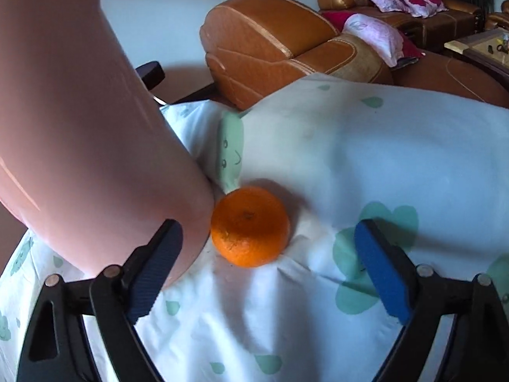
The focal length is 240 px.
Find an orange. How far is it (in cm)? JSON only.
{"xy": [249, 225], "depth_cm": 11.2}
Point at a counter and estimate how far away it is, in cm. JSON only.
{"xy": [409, 164], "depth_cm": 9.1}
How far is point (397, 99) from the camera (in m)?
0.11
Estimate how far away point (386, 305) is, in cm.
6.7
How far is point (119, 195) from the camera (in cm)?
10.5
